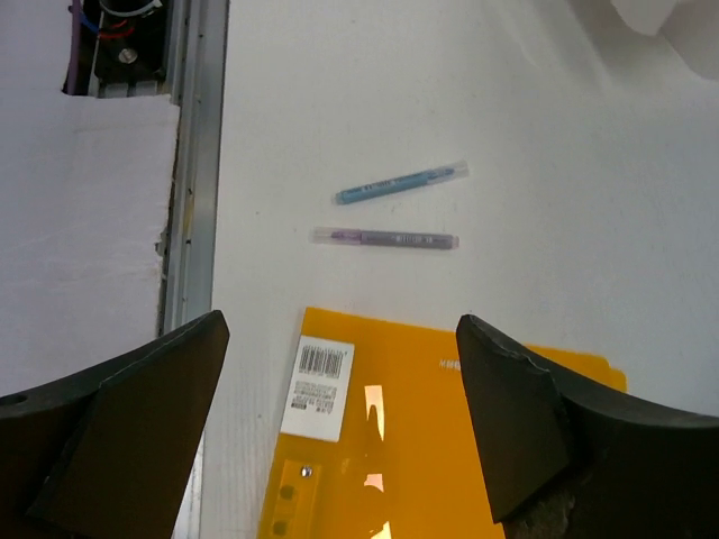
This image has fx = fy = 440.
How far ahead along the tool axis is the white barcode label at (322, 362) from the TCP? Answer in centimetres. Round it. 8 centimetres.
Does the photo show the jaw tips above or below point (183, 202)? In the photo, the jaw tips are below point (183, 202).
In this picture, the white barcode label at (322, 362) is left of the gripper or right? From what I can see, left.
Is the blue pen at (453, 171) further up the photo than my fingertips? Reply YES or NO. YES.
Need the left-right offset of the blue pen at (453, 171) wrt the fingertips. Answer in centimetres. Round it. Estimate: 9 centimetres to the right.
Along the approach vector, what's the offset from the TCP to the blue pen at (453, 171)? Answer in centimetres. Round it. Approximately 24 centimetres.
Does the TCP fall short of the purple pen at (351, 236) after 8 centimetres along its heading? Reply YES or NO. YES
